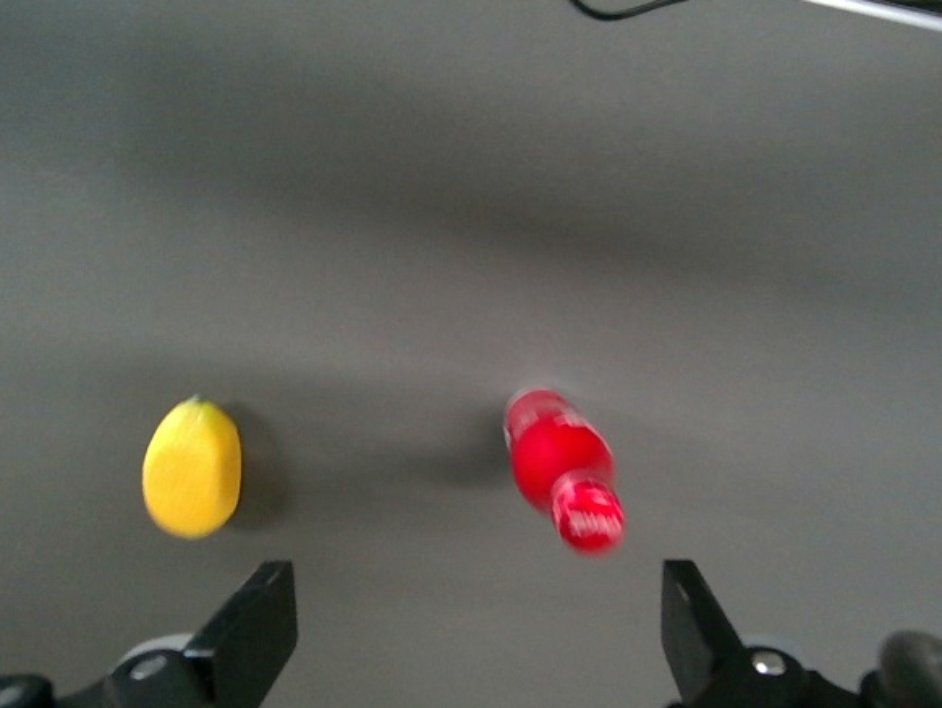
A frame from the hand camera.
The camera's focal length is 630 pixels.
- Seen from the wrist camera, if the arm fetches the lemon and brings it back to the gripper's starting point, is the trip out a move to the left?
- Yes.
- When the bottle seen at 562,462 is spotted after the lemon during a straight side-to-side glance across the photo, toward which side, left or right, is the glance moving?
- Right.
